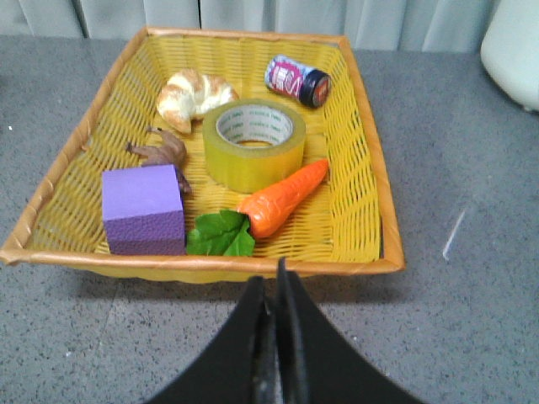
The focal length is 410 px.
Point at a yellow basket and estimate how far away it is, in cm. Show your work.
Pixel: (341, 231)
Edges: (62, 149), (384, 164)
Size in the image = √((384 - 62)² + (164 - 149)²) = 322 px
Physical size ≈ 29.6 cm
Depth = focal length × physical size / size in the image = 410 × 29.6 / 322 = 37.7 cm
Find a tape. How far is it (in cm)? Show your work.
Pixel: (246, 166)
Edges: (204, 146), (303, 146)
Size in the image = 303 - 204 = 99 px
Physical size ≈ 10.1 cm
Depth = focal length × physical size / size in the image = 410 × 10.1 / 99 = 41.8 cm
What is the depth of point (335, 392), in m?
0.062
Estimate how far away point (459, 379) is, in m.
0.314
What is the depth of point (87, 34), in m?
0.704
